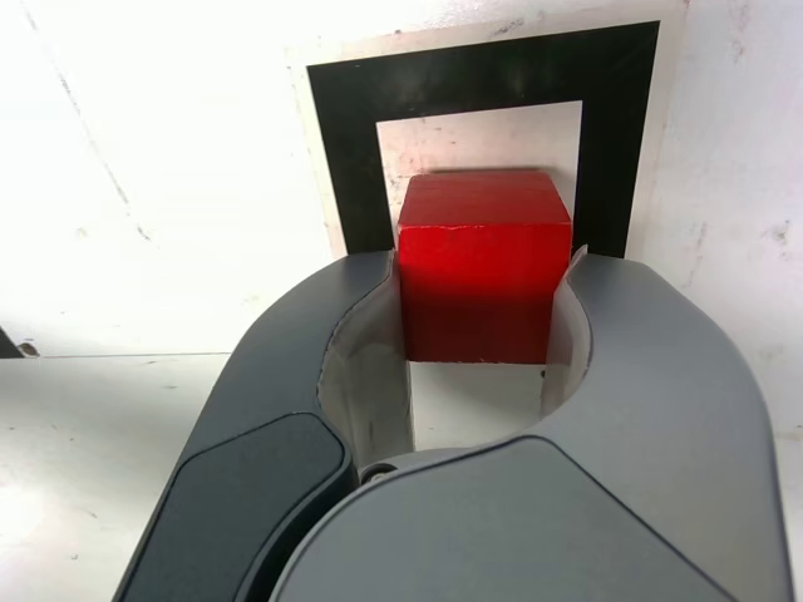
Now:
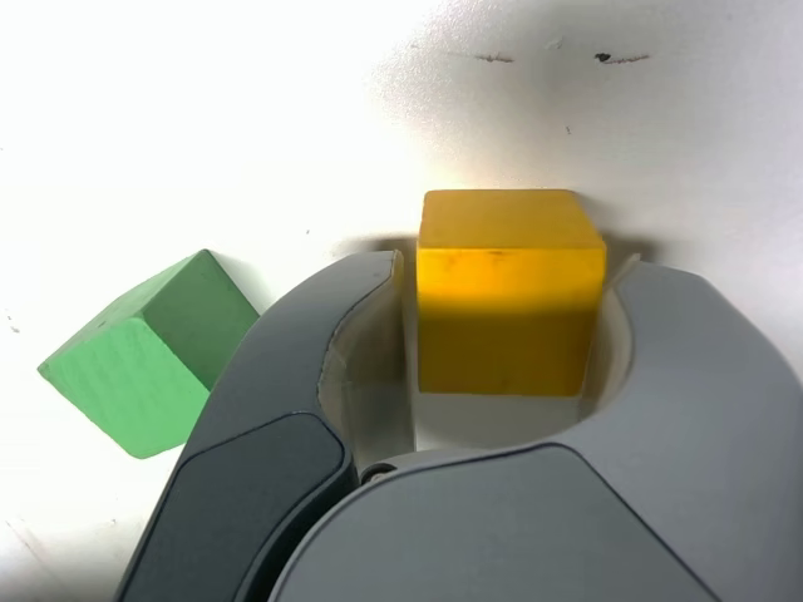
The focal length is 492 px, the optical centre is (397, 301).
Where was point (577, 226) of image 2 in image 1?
moved
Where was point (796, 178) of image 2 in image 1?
out of view
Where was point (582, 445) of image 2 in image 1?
on the gripper
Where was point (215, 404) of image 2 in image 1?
on the gripper
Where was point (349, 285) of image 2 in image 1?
moved
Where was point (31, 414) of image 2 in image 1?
out of view
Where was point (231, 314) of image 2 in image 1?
out of view
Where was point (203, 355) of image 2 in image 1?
out of view
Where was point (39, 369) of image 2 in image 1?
out of view
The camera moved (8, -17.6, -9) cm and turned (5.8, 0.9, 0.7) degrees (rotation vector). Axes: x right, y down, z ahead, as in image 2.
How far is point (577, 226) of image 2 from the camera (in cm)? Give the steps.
Same point in image 1: it moved, so can't triangulate
Estimated depth ≈ 10.8 cm
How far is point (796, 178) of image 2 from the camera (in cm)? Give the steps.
Same point in image 1: out of view, so can't triangulate
Estimated depth ≈ 12.8 cm
